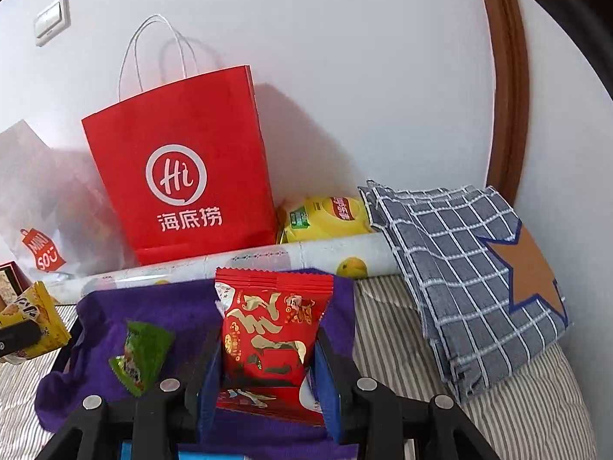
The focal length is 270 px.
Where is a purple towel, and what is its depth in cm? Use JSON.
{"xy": [184, 309], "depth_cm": 33.2}
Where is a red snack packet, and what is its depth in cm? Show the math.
Location: (272, 312)
Edges: (274, 272), (274, 386)
Size in the image = 386 - 272 = 114 px
Real size ~ 4.7 cm
Depth = focal length * real size / size in the image = 270 * 4.7 / 114 = 11.1 cm
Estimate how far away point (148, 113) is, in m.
0.26
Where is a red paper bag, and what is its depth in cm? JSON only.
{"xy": [179, 153], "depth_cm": 29.0}
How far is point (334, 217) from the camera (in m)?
0.39
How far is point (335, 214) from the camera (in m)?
0.39
